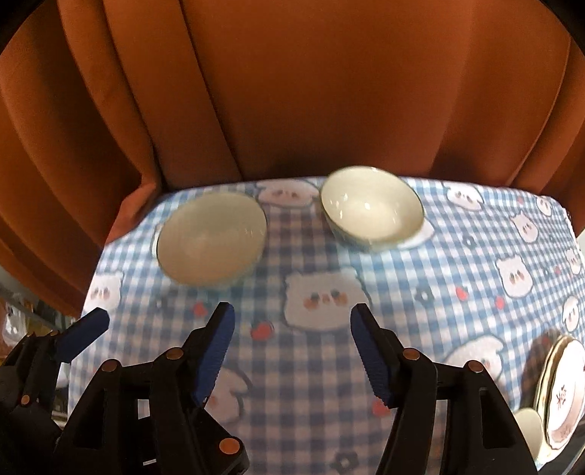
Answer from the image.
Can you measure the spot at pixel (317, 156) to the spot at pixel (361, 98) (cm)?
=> 12.0 centimetres
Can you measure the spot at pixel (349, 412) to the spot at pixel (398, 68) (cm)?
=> 40.3 centimetres
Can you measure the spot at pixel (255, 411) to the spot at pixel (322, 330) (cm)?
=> 11.4 centimetres
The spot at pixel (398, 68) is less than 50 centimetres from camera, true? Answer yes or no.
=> yes
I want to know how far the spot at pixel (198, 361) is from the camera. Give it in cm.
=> 7.1 centimetres
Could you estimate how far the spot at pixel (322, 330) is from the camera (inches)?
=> 9.3 inches
